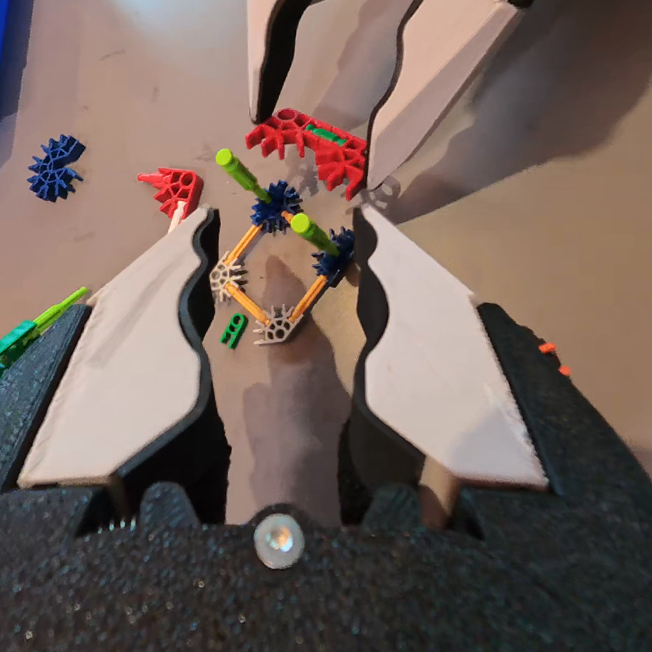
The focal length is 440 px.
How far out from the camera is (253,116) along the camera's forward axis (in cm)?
15.3

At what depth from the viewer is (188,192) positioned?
0.194 metres

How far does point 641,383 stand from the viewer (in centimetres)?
14.2

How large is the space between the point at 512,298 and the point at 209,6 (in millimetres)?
210

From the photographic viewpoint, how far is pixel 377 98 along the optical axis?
17.6cm

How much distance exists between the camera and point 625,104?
0.493 feet

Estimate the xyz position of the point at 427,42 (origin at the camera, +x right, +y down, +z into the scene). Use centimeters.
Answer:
(2.6, -7.5, 10.9)

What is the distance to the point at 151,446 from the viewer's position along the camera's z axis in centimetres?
6.7

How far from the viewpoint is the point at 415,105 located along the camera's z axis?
0.391ft

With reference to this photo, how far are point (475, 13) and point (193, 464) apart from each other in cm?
11.7

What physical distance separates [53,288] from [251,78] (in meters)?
0.150

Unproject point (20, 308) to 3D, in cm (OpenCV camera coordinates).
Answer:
(-16.0, -1.0, 21.8)

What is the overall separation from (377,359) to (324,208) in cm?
11.0

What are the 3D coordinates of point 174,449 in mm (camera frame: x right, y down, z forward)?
(-23, 18, 69)

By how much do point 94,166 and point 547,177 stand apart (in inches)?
8.39

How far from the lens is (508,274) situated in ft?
0.510

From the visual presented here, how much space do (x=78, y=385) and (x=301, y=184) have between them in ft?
0.434

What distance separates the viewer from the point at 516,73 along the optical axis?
0.161 metres
